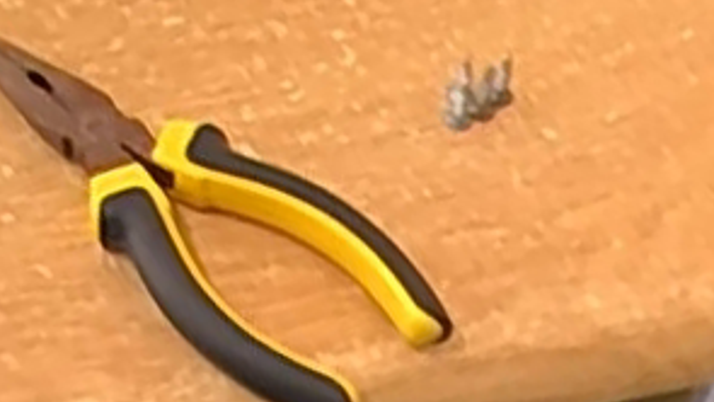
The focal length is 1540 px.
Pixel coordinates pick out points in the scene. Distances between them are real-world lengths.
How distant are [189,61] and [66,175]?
0.055 metres

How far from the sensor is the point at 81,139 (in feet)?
1.339

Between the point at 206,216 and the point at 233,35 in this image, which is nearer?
the point at 206,216

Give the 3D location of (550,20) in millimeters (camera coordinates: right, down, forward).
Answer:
(57, -53, 462)

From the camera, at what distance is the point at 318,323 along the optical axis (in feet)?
1.293

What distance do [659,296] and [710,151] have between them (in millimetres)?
53

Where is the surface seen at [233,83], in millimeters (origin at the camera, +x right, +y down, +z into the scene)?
(-35, -33, 439)

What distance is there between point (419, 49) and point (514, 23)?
0.031m

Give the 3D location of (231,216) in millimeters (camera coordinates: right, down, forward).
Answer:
(-33, 4, 406)

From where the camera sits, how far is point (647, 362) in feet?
1.319

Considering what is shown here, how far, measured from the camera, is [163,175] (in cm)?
40.1

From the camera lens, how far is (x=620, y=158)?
0.435 metres

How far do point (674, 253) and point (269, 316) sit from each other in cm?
11.0

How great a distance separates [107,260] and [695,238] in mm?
157

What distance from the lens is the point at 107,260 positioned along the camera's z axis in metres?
0.395

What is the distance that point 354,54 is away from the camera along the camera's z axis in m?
0.449

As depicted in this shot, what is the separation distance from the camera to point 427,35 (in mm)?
451

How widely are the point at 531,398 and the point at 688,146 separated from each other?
9.2 cm

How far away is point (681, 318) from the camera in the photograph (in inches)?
15.91
